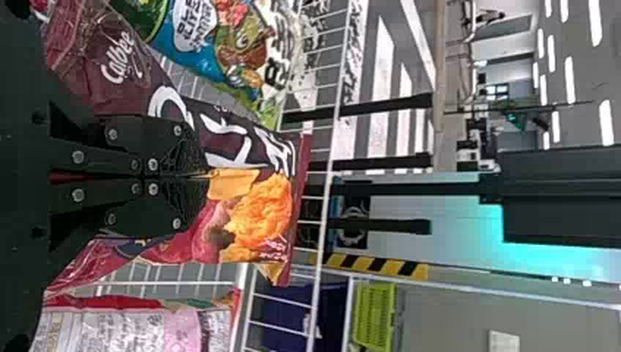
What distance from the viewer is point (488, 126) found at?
900.6cm

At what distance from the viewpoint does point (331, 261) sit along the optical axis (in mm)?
2068

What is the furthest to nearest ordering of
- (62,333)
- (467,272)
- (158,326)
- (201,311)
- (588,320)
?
(467,272)
(588,320)
(201,311)
(158,326)
(62,333)

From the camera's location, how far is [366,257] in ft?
6.674

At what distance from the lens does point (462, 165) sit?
895.0 centimetres

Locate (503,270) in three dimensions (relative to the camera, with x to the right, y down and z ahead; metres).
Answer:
(1.007, 0.514, 1.692)

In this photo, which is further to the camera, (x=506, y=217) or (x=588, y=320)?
(x=588, y=320)

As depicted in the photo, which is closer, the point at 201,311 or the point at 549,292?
the point at 201,311

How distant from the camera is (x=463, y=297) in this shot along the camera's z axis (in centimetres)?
169.7

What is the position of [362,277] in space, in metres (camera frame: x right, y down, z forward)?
(0.257, 0.562, 1.731)

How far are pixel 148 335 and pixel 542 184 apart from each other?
1183 mm

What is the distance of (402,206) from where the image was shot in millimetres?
2045

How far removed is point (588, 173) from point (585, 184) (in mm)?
40

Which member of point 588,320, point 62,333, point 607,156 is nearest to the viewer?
point 62,333

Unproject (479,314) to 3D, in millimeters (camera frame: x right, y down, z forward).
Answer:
(856, 728, 1643)

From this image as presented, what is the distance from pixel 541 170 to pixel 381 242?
3.663ft

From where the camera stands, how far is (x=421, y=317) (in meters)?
1.766

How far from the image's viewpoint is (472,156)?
8.915 m

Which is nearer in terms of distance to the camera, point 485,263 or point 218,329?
point 218,329

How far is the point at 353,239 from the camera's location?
2.127 metres

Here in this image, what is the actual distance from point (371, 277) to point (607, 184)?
1.071m

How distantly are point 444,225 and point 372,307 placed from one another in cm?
66.2

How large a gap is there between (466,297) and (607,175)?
968 millimetres
